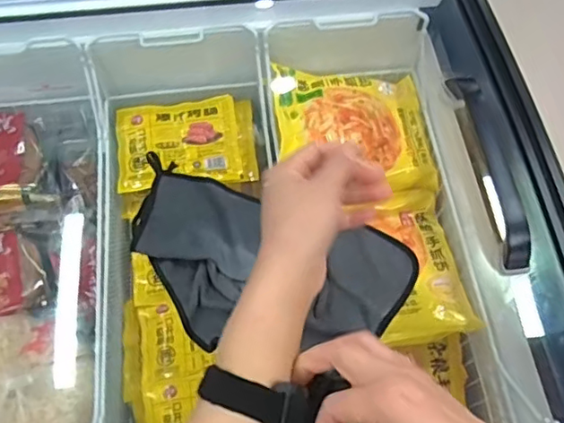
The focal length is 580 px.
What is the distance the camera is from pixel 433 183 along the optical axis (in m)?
0.96

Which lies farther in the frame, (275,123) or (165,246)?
(275,123)

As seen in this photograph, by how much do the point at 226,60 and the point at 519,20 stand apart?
1556 millimetres

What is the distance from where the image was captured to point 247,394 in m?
0.36

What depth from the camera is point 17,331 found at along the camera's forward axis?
0.86 m

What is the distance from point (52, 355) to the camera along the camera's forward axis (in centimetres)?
86.6

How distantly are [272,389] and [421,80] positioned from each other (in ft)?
2.50

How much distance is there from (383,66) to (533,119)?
36.3 cm

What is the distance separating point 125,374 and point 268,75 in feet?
1.71

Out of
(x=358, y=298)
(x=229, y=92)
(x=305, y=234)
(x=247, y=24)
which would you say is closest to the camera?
(x=305, y=234)

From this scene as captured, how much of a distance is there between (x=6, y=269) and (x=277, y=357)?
713 mm

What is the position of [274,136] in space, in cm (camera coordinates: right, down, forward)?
(-1.2, -12.4, 97.1)

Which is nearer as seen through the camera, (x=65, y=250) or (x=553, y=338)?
(x=553, y=338)

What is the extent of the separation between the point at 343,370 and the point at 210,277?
32.4cm

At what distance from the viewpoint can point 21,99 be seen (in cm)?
101.1

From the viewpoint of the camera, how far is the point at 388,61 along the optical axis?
1.05 meters

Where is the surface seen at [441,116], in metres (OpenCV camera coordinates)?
(0.256, -0.153, 0.937)

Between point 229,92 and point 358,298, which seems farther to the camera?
point 229,92

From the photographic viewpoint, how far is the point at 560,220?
0.71 m

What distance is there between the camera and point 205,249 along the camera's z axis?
0.68 meters

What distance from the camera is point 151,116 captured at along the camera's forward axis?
1009 millimetres

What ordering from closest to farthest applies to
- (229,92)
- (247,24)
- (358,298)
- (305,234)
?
(305,234), (358,298), (247,24), (229,92)

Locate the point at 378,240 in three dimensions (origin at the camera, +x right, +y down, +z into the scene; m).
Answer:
(0.115, 0.035, 0.696)
